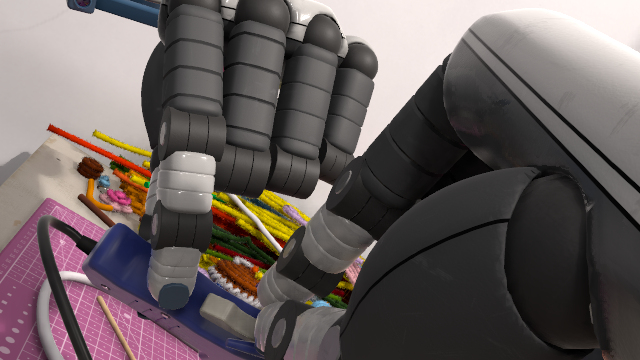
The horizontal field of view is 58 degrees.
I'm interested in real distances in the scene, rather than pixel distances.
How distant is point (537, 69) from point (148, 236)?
218 millimetres

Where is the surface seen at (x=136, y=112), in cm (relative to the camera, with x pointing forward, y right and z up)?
(81.9, -25.8, 9.5)

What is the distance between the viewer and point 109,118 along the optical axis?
2.663 ft

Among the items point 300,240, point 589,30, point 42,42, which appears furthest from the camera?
point 42,42

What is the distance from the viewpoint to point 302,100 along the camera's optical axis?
0.855ft

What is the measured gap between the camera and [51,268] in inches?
8.14

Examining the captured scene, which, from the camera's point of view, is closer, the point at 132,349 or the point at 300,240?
the point at 300,240

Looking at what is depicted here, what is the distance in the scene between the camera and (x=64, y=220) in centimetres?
51.3

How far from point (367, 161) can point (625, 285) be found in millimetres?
113

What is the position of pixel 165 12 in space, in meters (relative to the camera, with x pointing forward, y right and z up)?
(0.259, -0.069, 0.075)

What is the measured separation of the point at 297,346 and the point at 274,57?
12.8 centimetres

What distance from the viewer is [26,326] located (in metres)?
0.338

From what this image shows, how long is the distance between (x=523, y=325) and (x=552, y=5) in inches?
38.07

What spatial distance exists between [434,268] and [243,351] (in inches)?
5.61

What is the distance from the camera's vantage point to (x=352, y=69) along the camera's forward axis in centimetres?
28.4

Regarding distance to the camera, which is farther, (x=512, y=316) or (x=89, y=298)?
(x=89, y=298)

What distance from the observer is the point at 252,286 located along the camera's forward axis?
1.918 feet

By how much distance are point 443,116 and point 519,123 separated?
5.4cm

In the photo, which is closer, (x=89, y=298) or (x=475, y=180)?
(x=475, y=180)

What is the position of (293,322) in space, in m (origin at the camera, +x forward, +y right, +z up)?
(0.187, -0.009, -0.046)

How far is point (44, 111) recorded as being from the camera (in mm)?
788

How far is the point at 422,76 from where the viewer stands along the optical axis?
3.017 ft

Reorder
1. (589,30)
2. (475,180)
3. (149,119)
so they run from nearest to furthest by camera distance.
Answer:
(475,180), (589,30), (149,119)
